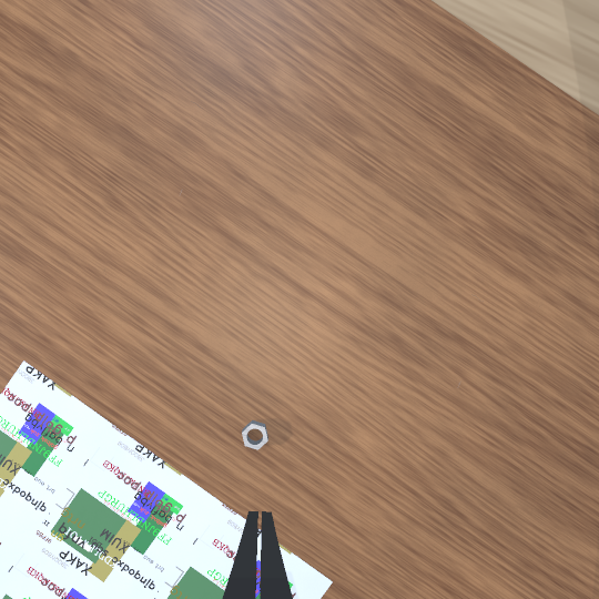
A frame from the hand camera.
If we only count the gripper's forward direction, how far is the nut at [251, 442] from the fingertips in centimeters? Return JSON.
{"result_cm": 11.3}
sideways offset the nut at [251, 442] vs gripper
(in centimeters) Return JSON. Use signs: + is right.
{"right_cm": -0.6}
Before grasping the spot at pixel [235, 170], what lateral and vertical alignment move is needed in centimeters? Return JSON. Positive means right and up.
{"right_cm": -1.4, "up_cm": 13.6}
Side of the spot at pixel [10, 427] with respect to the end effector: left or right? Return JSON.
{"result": "left"}
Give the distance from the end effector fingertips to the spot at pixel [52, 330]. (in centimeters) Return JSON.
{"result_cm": 17.3}
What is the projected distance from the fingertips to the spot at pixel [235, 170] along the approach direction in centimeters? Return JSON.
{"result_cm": 11.6}
